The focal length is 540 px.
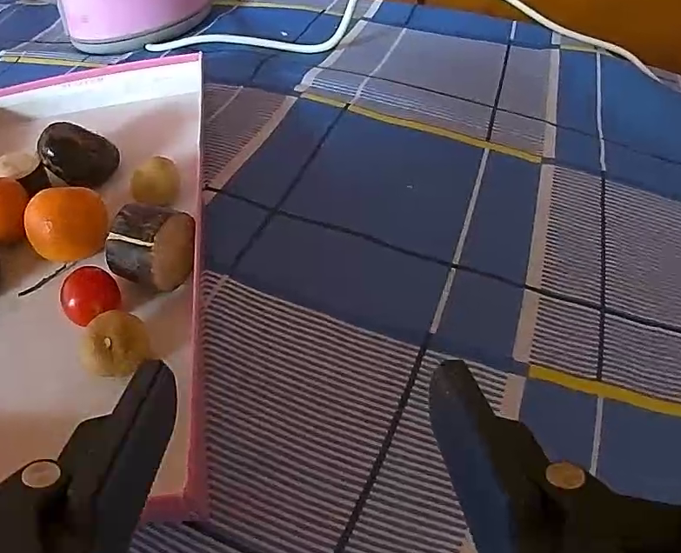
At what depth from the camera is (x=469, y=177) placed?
0.970 feet

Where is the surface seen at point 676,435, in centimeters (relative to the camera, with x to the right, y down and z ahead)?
(14.1, 6.9, 18.6)

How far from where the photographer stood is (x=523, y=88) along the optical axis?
36.7 centimetres

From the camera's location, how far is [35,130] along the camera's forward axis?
0.32m

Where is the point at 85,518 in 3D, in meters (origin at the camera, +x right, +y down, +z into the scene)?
(-0.037, 0.037, 0.067)

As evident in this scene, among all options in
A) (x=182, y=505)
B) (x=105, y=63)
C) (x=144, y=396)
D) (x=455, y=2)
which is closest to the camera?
(x=144, y=396)

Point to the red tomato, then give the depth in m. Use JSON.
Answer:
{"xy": [90, 296], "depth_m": 0.199}

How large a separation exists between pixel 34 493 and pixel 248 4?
0.50 m

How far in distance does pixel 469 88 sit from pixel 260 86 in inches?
5.93

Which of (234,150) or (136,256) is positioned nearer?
(136,256)

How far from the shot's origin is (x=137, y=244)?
7.98 inches

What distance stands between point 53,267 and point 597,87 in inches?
15.23

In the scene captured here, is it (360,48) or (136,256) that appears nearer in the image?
(136,256)

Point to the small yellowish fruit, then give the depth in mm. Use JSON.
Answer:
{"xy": [116, 343], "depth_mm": 181}

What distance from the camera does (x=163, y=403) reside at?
0.10 m

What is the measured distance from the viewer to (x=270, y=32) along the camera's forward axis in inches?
16.55

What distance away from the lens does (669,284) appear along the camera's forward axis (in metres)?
0.24

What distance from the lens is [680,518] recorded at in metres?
0.07

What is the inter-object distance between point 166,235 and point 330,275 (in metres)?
0.08
